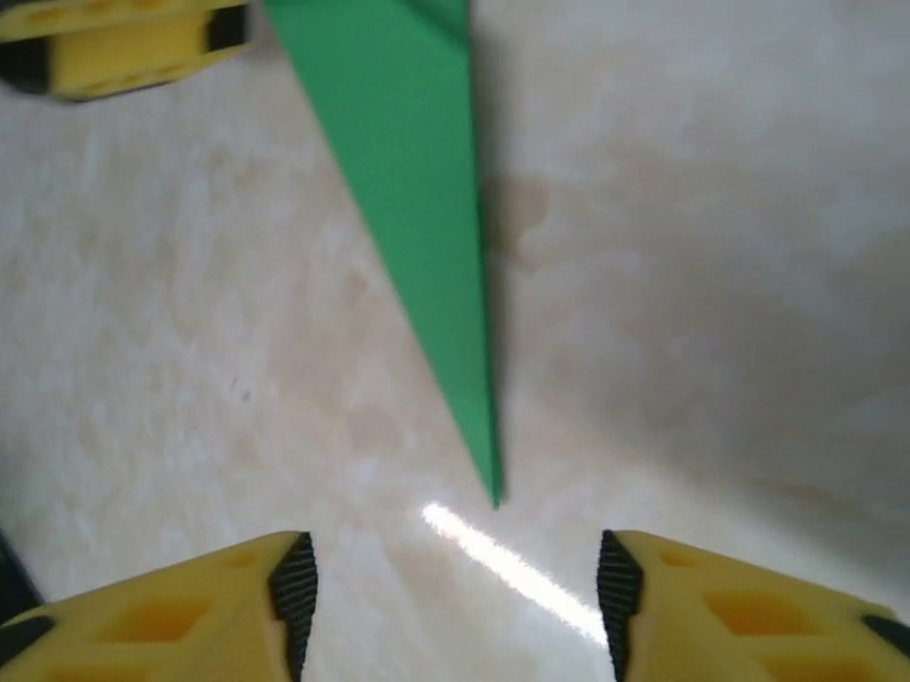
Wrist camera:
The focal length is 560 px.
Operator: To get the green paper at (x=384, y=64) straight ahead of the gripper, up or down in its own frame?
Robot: Up
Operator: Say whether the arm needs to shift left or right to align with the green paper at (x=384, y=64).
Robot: Left
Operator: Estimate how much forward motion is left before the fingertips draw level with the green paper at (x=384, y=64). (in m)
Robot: Roughly 0.125 m
